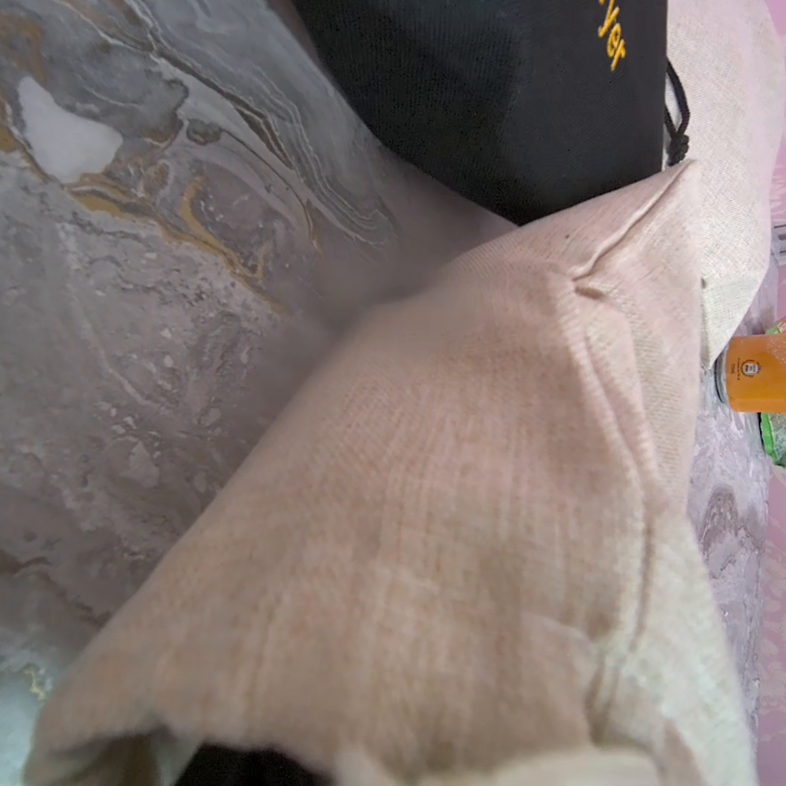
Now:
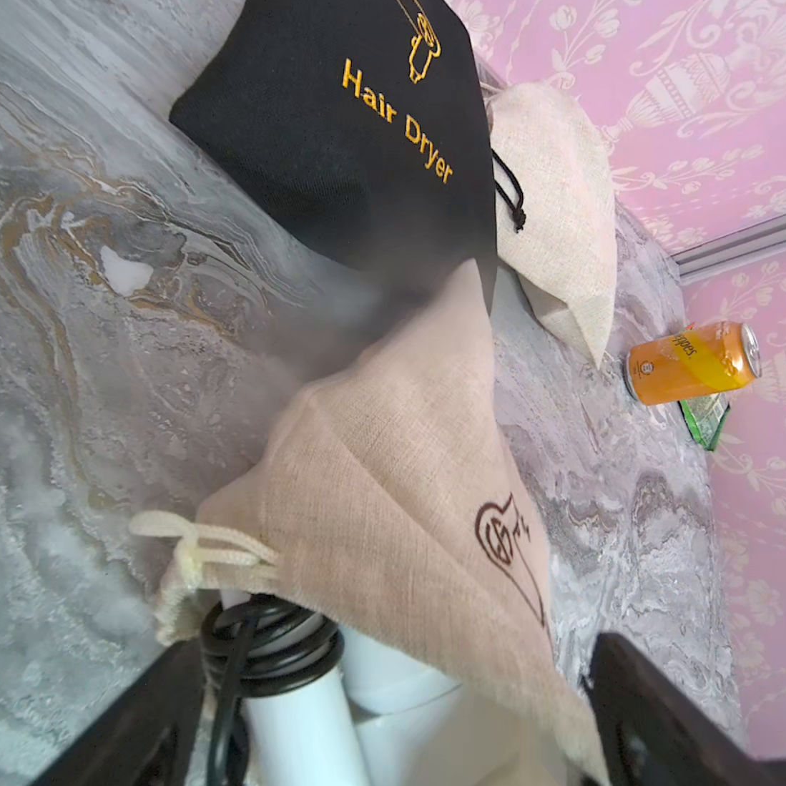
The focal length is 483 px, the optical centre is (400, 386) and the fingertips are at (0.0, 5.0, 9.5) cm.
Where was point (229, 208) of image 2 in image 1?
[267, 52]
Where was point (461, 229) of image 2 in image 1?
[622, 149]
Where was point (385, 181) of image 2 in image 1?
[548, 37]
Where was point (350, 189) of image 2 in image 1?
[492, 42]
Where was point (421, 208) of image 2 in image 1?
[575, 105]
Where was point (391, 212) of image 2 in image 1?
[539, 102]
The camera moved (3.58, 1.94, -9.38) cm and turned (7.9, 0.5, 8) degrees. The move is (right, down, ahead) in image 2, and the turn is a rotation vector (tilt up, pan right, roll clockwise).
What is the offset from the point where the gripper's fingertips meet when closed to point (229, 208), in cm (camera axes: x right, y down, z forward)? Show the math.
In image 1: (267, 52)
Lens distortion: small
Corrected for the turn = (267, 52) rotated by (-7.9, -0.5, -8) degrees = (235, 161)
Parallax in y = 161 - 208 = -47 px
Pixels from centre = 161 - 386 = -225 px
Depth = (focal length × move down - pixels from centre × move ahead) / parallax = (483 × 1.94 - (-225) × (-9.38)) / (-47) = (937.02 - 2110.5) / (-47) = -1173.48 / (-47) = 25.0 cm
Right of the camera ≈ -8.8 cm
Down from the camera ≈ -8.6 cm
From the fingertips = (right, down, depth) - fingertips = (-8.8, -8.6, 25.0) - (0.0, 5.0, 9.5) = (-8.8, -13.6, 15.5) cm
Would the fingertips close on that exact spot? no
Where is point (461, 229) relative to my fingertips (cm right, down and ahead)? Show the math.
In image 1: (622, 149)
Lens distortion: small
Corrected for the turn = (622, 149) rotated by (-7.9, -0.5, -8) degrees = (576, 201)
Parallax in x = 576 - 461 = 115 px
Pixels from centre = 576 - 400 = 176 px
Depth = (focal length × move right - pixels from centre × move ahead) / parallax = (483 × 3.58 - 176 × (-9.38)) / 115 = (1729.14 - (-1650.88)) / 115 = 3380.02 / 115 = 29.4 cm
Right of the camera ≈ 3.8 cm
Down from the camera ≈ -8.9 cm
From the fingertips = (right, down, depth) - fingertips = (3.8, -8.9, 29.4) - (0.0, 5.0, 9.5) = (3.8, -13.9, 19.9) cm
Would the fingertips close on that exact spot? no
